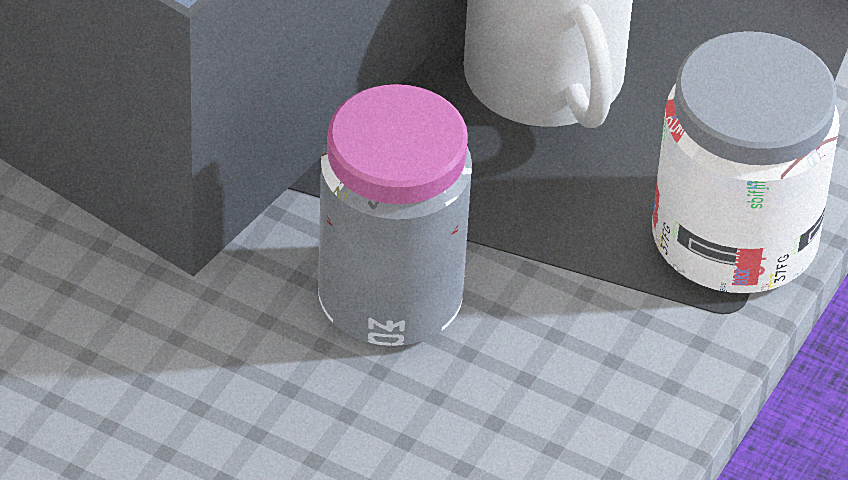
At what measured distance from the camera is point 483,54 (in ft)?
5.997

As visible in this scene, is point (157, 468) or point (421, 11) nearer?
point (157, 468)

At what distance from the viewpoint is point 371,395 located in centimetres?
173.1

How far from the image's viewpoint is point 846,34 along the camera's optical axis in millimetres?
1891

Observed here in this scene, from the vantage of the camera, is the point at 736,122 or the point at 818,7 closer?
the point at 736,122

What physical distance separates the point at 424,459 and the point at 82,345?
0.548 ft

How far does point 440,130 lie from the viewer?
66.39 inches

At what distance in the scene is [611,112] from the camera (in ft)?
6.071

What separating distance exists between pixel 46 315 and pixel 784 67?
35.4 centimetres

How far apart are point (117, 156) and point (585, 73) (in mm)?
231

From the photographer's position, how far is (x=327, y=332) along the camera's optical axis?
175.5cm

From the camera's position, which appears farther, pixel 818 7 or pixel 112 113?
pixel 818 7

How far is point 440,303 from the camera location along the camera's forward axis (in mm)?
1733

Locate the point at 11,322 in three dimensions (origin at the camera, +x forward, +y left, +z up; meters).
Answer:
(1.752, 0.188, -0.038)

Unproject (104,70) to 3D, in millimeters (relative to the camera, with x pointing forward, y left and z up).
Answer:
(1712, 142, 76)

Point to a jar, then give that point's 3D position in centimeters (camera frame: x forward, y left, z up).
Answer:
[394, 215], at (167.8, 1.3, 1.1)

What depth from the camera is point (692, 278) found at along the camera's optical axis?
1773 mm

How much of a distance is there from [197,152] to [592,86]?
19.3cm
